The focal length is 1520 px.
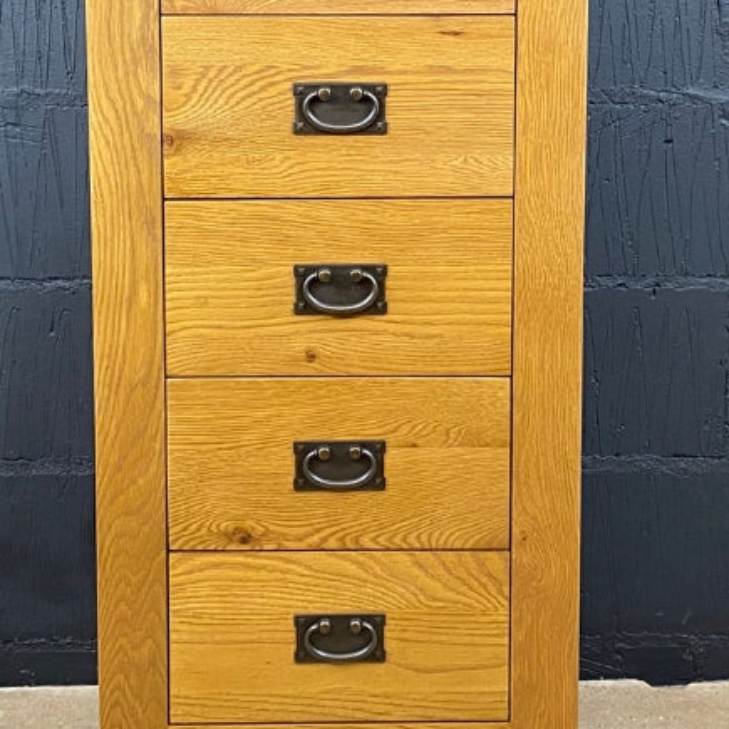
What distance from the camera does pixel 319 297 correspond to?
180 cm

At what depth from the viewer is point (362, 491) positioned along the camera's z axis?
184cm

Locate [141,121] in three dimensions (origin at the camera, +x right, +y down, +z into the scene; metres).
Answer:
(-0.26, -0.28, 1.74)

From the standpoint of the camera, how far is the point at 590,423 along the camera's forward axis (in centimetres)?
232

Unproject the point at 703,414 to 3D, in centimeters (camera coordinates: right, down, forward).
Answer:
(51, 8, 232)

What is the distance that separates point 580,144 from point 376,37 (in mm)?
271

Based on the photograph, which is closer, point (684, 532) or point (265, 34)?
point (265, 34)

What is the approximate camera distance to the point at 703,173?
226cm

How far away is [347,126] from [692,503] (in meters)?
0.93

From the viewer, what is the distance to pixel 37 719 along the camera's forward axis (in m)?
2.23

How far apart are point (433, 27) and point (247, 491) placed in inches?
23.3

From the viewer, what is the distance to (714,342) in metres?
2.30

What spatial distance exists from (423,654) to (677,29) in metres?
0.99

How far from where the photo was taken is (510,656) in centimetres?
189

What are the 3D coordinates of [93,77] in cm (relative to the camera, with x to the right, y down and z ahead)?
(-31, -33, 173)

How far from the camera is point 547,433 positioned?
6.04 feet

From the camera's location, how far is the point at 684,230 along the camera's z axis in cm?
227

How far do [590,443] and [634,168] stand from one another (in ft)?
1.38

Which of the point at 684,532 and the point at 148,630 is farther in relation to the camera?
the point at 684,532

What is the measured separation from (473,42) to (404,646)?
2.40 feet

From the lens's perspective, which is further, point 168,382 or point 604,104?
point 604,104
